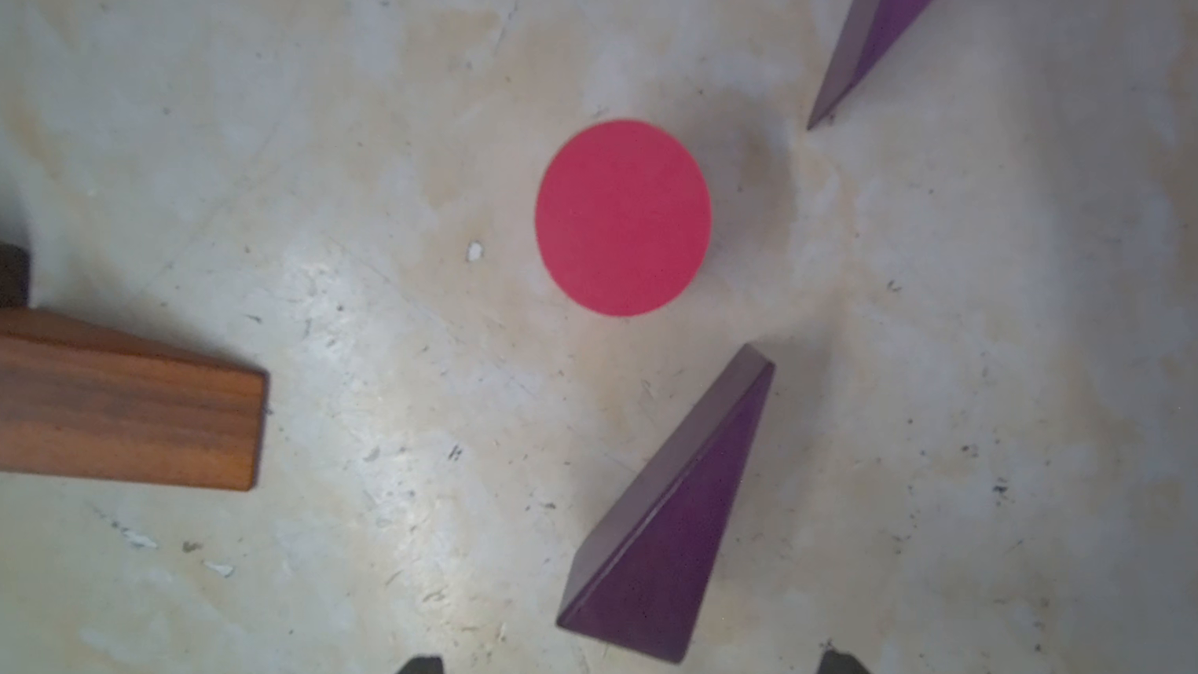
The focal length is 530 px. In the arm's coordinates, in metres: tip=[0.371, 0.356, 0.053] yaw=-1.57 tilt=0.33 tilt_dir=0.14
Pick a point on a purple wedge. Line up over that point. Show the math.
Purple wedge: pixel (669, 511)
Going straight down, the gripper lands at: (641, 621)
Error right in the image ≈ 0.006 m
Error up in the image ≈ 0.022 m
Image right, in the arm's axes = (cos(yaw), sin(yaw)) = (cos(-1.57), sin(-1.57)) = (0.001, -1.000)
Image up, in the arm's axes = (-sin(yaw), cos(yaw)) = (1.000, 0.001)
Move = error right × image right + error up × image up = 0.006 × (0.001, -1.000) + 0.022 × (1.000, 0.001) = (0.022, -0.006) m
New position = tip + move = (0.371, 0.356) + (0.022, -0.006) = (0.393, 0.350) m
Distance to move = √(0.022² + (-0.006)²) = 0.023 m
Lined up before moving (within 0.02 m)? 0.023 ≥ 0.02, so no
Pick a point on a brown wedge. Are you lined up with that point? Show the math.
Brown wedge: pixel (79, 397)
Going straight down, the gripper lands at: (641, 621)
Error right in the image ≈ -0.127 m
Error up in the image ≈ 0.039 m
Image right, in the arm's axes = (cos(yaw), sin(yaw)) = (cos(-1.57), sin(-1.57)) = (0.001, -1.000)
Image up, in the arm's axes = (-sin(yaw), cos(yaw)) = (1.000, 0.001)
Move = error right × image right + error up × image up = -0.127 × (0.001, -1.000) + 0.039 × (1.000, 0.001) = (0.039, 0.127) m
New position = tip + move = (0.371, 0.356) + (0.039, 0.127) = (0.410, 0.483) m
Distance to move = √(0.039² + 0.127²) = 0.133 m
Lined up (within 0.02 m)? 0.133 ≥ 0.02, so no
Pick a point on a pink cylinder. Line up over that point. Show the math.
Pink cylinder: pixel (622, 217)
Going straight down, the gripper lands at: (641, 621)
Error right in the image ≈ -0.003 m
Error up in the image ≈ 0.074 m
Image right, in the arm's axes = (cos(yaw), sin(yaw)) = (cos(-1.57), sin(-1.57)) = (0.001, -1.000)
Image up, in the arm's axes = (-sin(yaw), cos(yaw)) = (1.000, 0.001)
Move = error right × image right + error up × image up = -0.003 × (0.001, -1.000) + 0.074 × (1.000, 0.001) = (0.074, 0.003) m
New position = tip + move = (0.371, 0.356) + (0.074, 0.003) = (0.445, 0.359) m
Distance to move = √(0.074² + 0.003²) = 0.074 m
Lined up before moving (within 0.02 m)? 0.074 ≥ 0.02, so no
